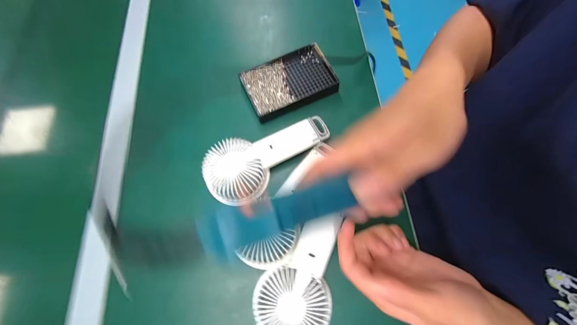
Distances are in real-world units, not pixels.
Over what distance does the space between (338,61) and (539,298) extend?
14.89 inches

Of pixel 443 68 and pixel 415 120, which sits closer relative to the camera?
pixel 415 120

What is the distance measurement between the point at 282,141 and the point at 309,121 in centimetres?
5.2

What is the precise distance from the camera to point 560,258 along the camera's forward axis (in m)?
0.221

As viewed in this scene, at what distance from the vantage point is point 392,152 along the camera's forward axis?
6.62 inches

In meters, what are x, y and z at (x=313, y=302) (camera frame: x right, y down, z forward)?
(0.027, 0.150, 0.261)

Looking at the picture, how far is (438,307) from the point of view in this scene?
184 millimetres

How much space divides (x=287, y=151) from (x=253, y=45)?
23.6 cm

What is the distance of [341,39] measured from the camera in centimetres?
42.8

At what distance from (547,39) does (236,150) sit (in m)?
0.320

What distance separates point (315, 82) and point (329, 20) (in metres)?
0.147

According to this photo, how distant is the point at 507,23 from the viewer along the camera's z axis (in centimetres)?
25.2

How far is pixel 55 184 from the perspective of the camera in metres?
0.905

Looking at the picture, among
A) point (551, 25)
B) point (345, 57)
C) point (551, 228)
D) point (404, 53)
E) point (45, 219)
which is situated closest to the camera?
point (551, 25)

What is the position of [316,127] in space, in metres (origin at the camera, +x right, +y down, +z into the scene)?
(0.041, -0.051, 0.351)

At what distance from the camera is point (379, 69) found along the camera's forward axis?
1.572 meters

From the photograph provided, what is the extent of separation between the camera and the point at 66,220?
87.2cm

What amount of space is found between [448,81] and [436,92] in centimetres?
2.0

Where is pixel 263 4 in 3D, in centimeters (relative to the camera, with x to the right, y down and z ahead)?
(-4.8, -30.0, 46.2)

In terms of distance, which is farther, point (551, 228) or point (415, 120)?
point (551, 228)

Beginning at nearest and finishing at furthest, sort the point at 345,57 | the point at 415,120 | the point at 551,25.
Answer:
1. the point at 415,120
2. the point at 551,25
3. the point at 345,57

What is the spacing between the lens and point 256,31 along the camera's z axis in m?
0.449
